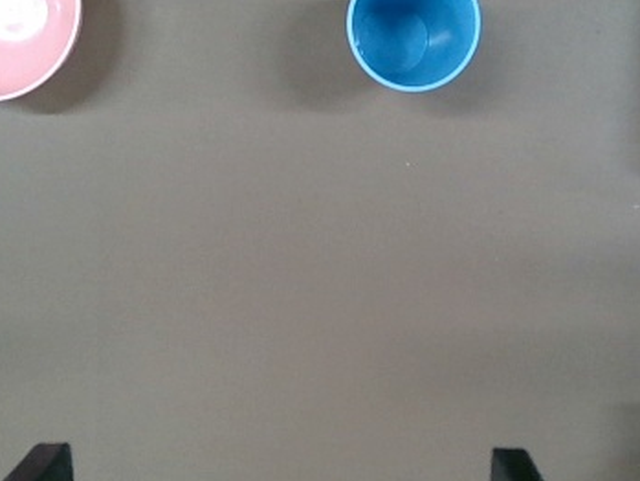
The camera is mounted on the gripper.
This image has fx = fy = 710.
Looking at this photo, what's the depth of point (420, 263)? about 569 millimetres
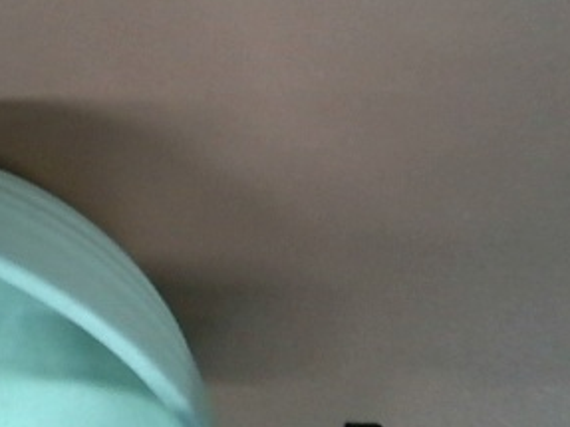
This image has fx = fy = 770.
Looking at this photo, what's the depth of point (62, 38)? about 145 millimetres
